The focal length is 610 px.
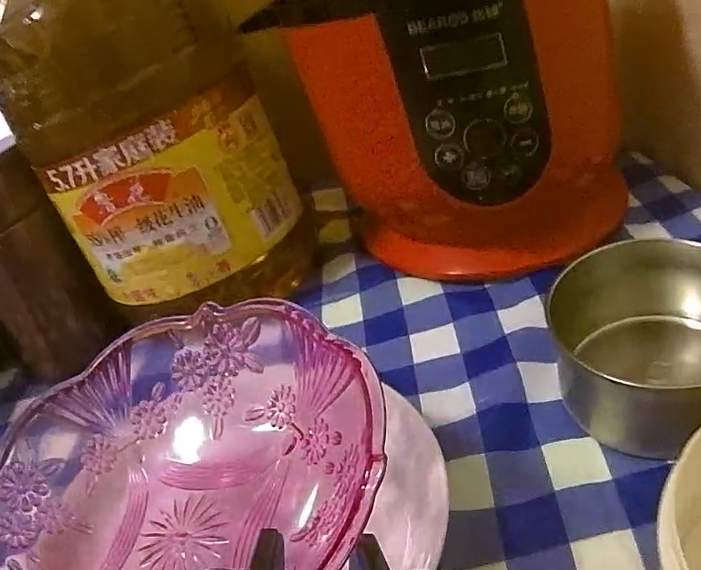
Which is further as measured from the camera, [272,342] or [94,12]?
[94,12]

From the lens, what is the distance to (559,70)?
32.3 cm

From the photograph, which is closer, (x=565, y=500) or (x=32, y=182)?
(x=565, y=500)

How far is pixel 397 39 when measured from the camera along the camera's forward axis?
31.4cm

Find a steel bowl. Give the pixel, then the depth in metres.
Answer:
(663, 343), 0.305 metres

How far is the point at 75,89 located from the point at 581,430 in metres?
0.340

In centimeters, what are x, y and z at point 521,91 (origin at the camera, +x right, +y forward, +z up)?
(9.2, 32.1, 10.8)

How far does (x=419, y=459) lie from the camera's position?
246mm

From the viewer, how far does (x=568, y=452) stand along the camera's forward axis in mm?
270

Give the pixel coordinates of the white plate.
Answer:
(405, 481)

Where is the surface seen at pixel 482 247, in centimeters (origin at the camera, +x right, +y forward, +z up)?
(8.4, 39.6, 2.6)

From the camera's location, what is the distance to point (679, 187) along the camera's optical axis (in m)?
0.431

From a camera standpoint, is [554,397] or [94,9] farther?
[94,9]

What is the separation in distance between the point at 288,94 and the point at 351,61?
16.6 centimetres

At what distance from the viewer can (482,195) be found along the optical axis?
0.357m

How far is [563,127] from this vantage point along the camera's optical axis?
1.121ft

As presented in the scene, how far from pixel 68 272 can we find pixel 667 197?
46.7 centimetres

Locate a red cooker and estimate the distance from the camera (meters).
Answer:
[451, 64], 0.316 meters

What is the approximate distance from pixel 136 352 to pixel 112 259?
0.620 feet

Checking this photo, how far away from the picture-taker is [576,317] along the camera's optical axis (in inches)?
12.19
